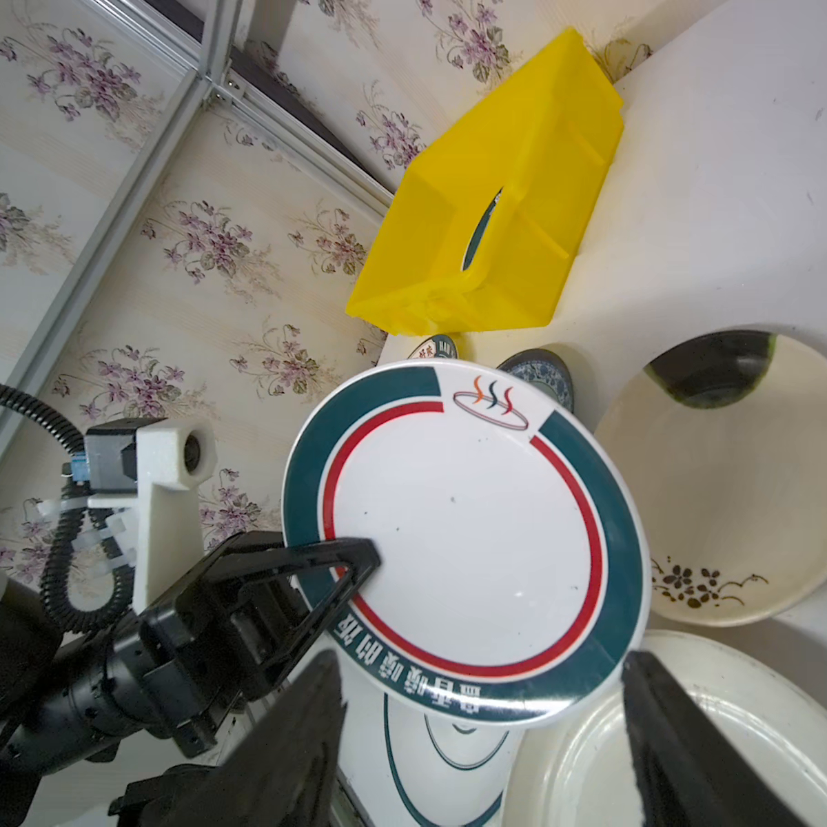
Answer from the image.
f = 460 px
the cream plate at 737,437 offset left or right of the gripper: Right: 0.145 meters
the yellow bin at 489,288 offset from gripper (L/R): Right: 0.015 meters
camera-to-cream plate at 737,437 distance: 0.254 meters
